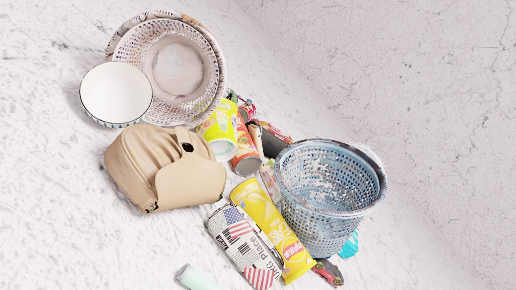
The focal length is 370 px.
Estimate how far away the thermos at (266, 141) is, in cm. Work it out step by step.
Opposite edges: (246, 122), (278, 153)
True span across the view ≈ 13.7 cm
Span in the image = √((278 - 246)² + (153 - 122)²) = 45 px
Depth = focal length · true span / span in the image = 370 · 13.7 / 45 = 112.6 cm
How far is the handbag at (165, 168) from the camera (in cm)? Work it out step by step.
Opposite edges: (106, 168), (225, 168)
True span across the view ≈ 19.9 cm
Span in the image = 225 - 106 = 119 px
Depth = focal length · true span / span in the image = 370 · 19.9 / 119 = 61.9 cm
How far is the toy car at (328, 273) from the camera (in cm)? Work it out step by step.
Opposite edges: (315, 260), (343, 281)
True span across the view ≈ 8.1 cm
Span in the image = √((343 - 315)² + (281 - 260)²) = 35 px
Depth = focal length · true span / span in the image = 370 · 8.1 / 35 = 85.6 cm
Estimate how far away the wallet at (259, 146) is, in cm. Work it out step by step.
Opposite edges: (252, 123), (265, 170)
True span across the view ≈ 12.7 cm
Span in the image = √((265 - 252)² + (170 - 123)²) = 49 px
Depth = focal length · true span / span in the image = 370 · 12.7 / 49 = 95.9 cm
